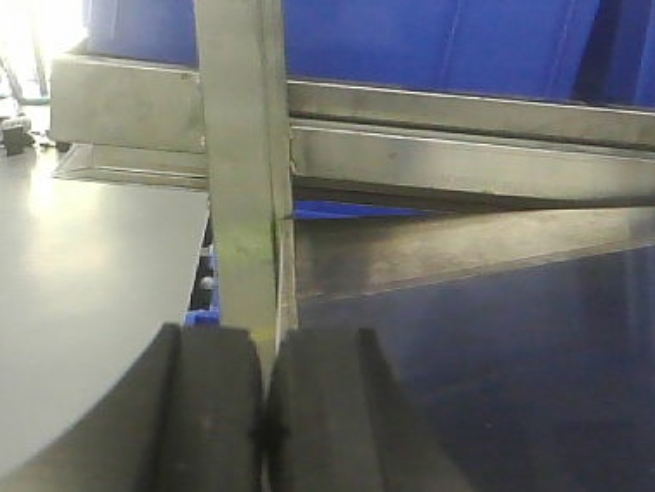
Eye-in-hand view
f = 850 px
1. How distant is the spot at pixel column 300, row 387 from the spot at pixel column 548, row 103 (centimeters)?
Approximately 60.4 cm.
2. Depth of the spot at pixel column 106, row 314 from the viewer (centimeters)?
Estimated at 246.7 cm.
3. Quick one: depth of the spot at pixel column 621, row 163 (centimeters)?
Approximately 67.2 cm.
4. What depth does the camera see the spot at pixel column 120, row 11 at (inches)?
Around 26.0 in.
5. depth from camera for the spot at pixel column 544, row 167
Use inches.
I'd estimate 26.9 in.
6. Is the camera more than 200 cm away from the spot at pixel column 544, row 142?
No
